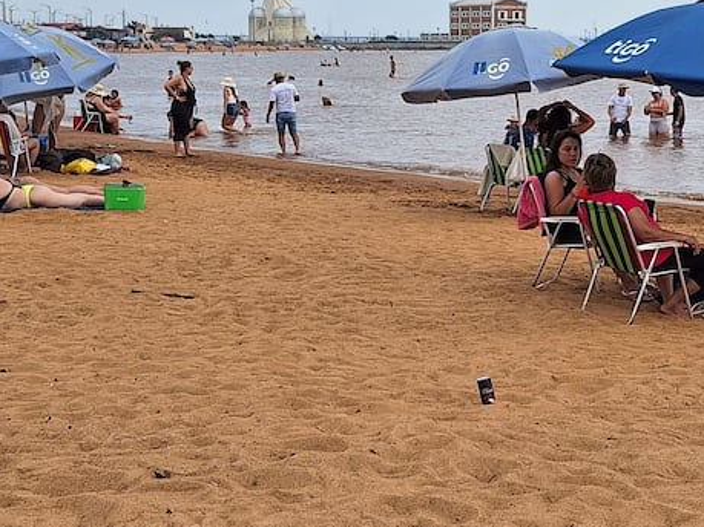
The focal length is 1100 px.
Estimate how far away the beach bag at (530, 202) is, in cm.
716.8
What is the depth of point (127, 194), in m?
10.469
